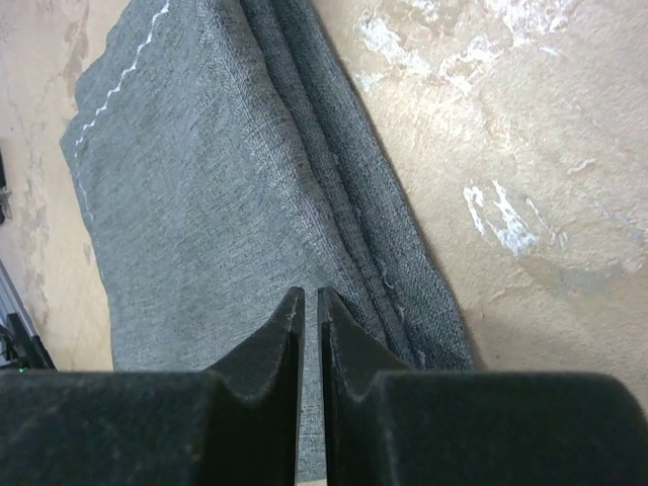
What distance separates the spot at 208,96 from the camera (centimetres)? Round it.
The camera is 19 cm from the spot at 208,96.
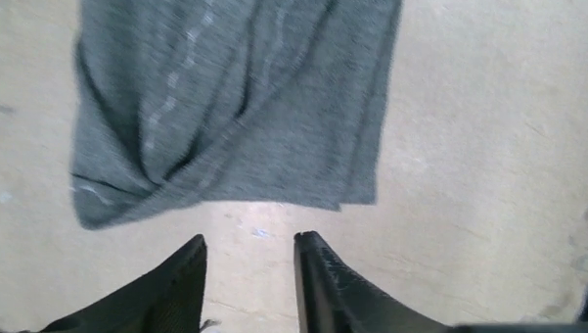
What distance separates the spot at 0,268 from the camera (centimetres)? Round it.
The camera is 25 cm from the spot at 0,268.
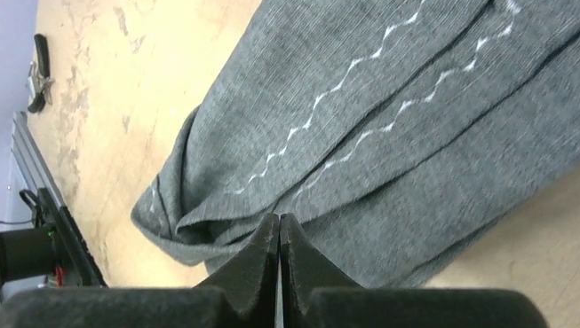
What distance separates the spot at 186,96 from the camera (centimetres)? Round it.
The camera is 29 cm from the spot at 186,96.
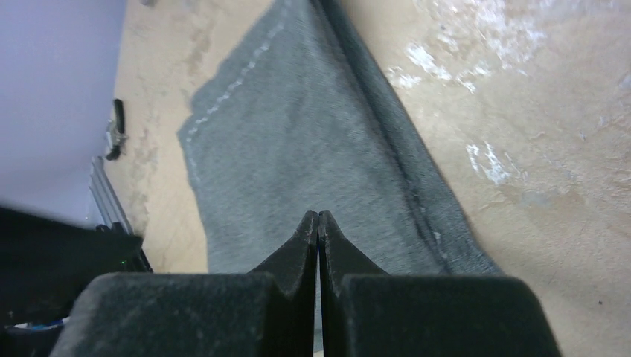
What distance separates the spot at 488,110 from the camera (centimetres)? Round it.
The camera is 16 cm from the spot at 488,110.
